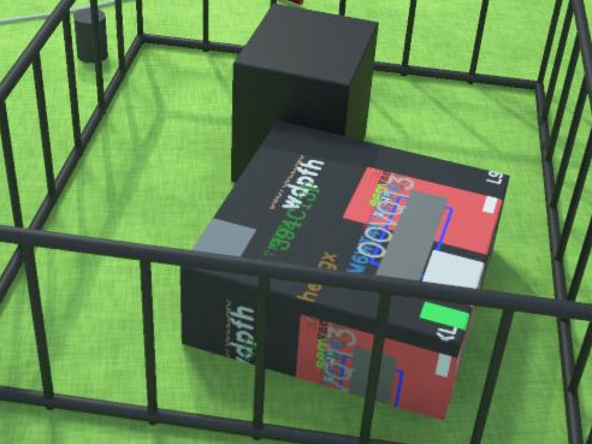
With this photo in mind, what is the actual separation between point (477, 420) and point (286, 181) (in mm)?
158

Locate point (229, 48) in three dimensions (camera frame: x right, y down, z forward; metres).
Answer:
(-0.047, -0.121, 0.697)

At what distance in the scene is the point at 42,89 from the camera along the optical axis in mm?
515

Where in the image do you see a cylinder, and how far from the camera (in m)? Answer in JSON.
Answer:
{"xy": [86, 35], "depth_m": 0.669}

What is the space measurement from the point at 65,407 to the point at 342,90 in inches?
8.41

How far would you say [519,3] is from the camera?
79.1 centimetres

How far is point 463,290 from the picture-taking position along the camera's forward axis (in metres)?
0.37

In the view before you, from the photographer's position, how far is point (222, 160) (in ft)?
1.98

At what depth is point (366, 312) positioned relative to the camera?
435 mm

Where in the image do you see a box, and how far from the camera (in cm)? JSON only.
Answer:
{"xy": [350, 229], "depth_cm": 47.9}

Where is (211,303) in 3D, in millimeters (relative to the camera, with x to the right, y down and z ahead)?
(-39, 37, 460)

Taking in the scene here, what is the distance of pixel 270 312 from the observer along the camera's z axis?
0.45 meters

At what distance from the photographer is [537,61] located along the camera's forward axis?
2.357ft

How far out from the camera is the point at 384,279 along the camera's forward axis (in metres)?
0.38

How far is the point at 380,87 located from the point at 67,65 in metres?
0.22
